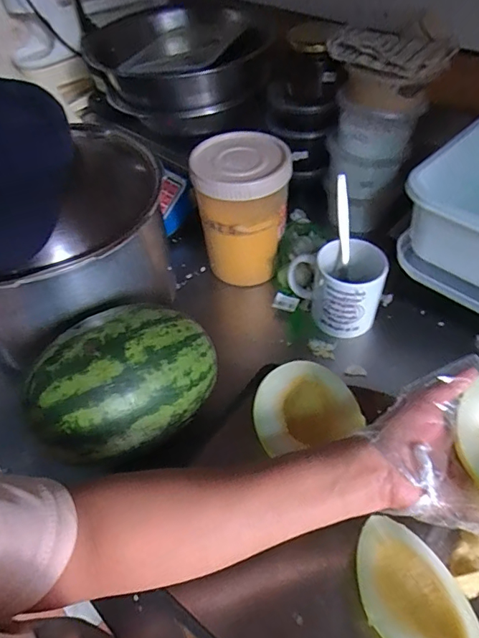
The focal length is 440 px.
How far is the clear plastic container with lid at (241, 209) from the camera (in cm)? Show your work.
Opposite edges: (240, 131), (240, 287)
Real size ≈ 20.6 cm
Size in pixels = 287 - 131 = 156 px
Distance from the camera = focal length * real size / size in pixels = 440 * 20.6 / 156 = 58.1 cm
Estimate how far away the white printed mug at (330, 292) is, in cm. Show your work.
Opposite edges: (287, 275), (387, 275)
Real size ≈ 12.4 cm
Size in pixels = 387 - 287 = 100 px
Distance from the camera = focal length * real size / size in pixels = 440 * 12.4 / 100 = 54.6 cm
